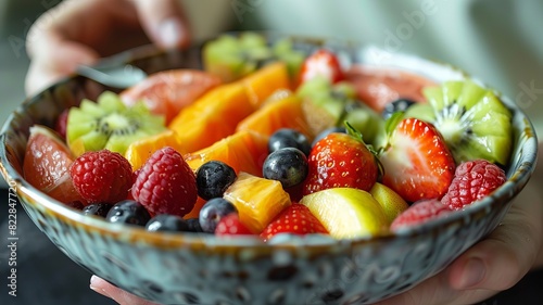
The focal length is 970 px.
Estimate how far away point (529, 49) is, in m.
0.48
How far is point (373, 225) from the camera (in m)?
0.32
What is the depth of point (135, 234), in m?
0.29
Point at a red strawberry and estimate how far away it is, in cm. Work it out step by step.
Location: (417, 161)
Edges: (405, 118), (427, 198)
Span in pixels = √((427 − 405)² + (198 − 118)²) = 83 px
True span ≈ 3.1 cm
Distance = focal length × true span ÷ span in pixels = 970 × 3.1 ÷ 83 = 36.2 cm
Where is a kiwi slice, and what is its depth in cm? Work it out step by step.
Location: (248, 55)
Edges: (203, 56), (303, 54)
Span in pixels = √((303 − 203)² + (56 − 54)²) = 100 px
True span ≈ 5.1 cm
Distance = focal length × true span ÷ span in pixels = 970 × 5.1 ÷ 100 = 49.5 cm
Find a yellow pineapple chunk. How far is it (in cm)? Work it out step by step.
Location: (256, 200)
Edges: (229, 187), (280, 211)
Span in pixels = √((280 − 229)² + (211 − 187)²) = 56 px
True span ≈ 2.0 cm
Distance = focal length × true span ÷ span in pixels = 970 × 2.0 ÷ 56 = 34.6 cm
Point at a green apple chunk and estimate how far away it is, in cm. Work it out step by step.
Location: (346, 213)
Edges: (302, 199), (387, 225)
Span in pixels = √((387 − 302)² + (225 − 199)²) = 89 px
True span ≈ 3.0 cm
Distance = focal length × true span ÷ span in pixels = 970 × 3.0 ÷ 89 = 32.7 cm
